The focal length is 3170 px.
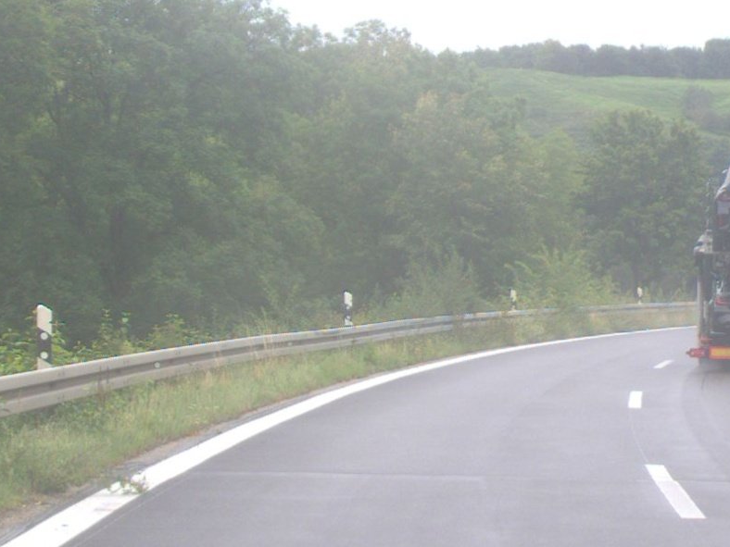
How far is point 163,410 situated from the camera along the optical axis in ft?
96.5

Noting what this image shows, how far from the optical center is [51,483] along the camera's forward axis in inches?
839

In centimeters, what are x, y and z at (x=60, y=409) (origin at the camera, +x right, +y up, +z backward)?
(-239, -106, -2492)

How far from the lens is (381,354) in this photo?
5120cm

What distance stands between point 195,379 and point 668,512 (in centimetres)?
1316

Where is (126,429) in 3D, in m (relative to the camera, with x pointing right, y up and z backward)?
(-1.97, -1.28, -26.24)

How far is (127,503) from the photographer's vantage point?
2132 cm

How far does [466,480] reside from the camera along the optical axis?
24395 millimetres

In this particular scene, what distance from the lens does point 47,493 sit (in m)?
21.1

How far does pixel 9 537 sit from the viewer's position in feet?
61.0

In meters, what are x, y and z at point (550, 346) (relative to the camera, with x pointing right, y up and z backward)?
(4.15, -1.63, -70.72)

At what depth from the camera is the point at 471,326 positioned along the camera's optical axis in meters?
64.6

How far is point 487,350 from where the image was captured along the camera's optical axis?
2494 inches

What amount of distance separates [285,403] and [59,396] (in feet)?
37.4
